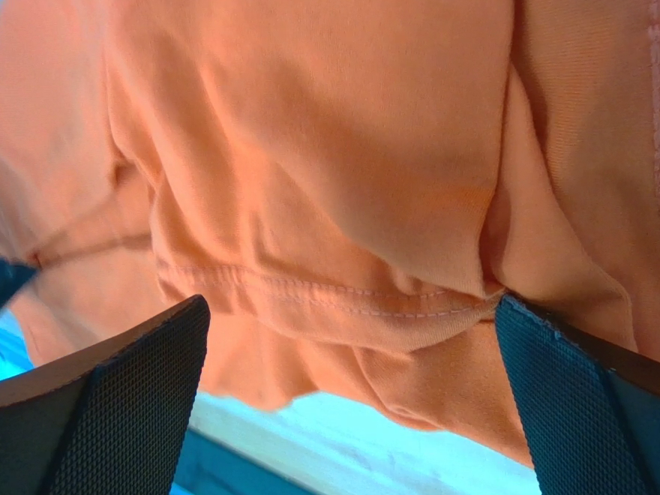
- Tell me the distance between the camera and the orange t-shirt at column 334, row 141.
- Depth: 138 millimeters.
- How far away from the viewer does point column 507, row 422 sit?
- About 149 millimeters.
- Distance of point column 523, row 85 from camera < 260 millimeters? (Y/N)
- Y
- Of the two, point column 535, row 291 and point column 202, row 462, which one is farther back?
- Point column 202, row 462 is further.
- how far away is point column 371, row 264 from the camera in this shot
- Approximately 151 millimeters.
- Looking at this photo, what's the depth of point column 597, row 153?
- 110 millimeters or so.
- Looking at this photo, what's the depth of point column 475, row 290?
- About 134 millimeters.
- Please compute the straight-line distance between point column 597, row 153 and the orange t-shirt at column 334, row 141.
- Looks like 68 millimeters.
